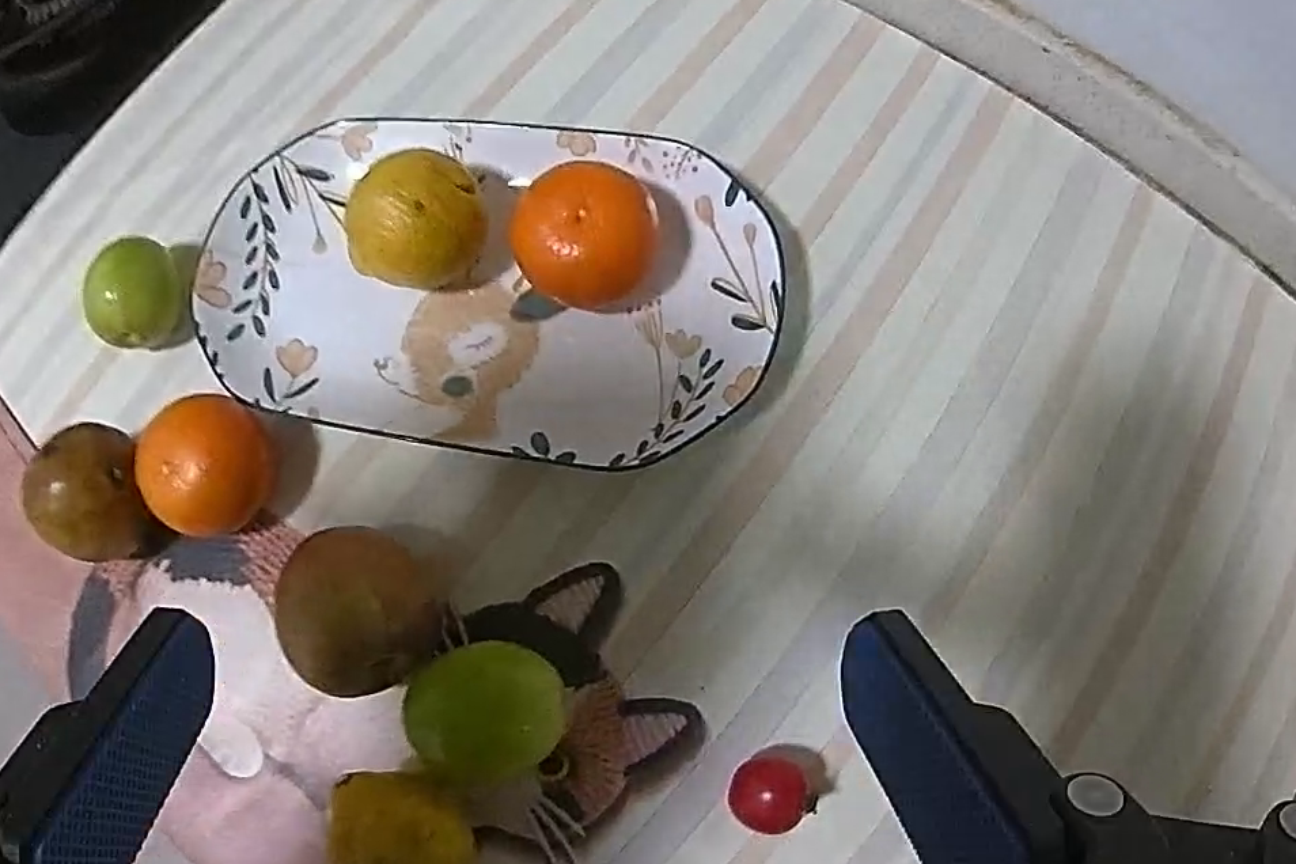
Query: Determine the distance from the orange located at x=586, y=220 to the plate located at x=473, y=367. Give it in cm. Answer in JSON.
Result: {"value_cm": 8.4}
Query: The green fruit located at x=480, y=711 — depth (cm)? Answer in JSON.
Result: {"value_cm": 28.1}
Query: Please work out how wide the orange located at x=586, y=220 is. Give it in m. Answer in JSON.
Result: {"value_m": 0.059}
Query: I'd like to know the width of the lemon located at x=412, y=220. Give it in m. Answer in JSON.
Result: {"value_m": 0.060}
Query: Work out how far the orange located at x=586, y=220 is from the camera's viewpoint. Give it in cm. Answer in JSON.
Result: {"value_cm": 33.0}
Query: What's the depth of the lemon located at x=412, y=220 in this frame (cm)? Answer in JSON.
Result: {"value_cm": 33.7}
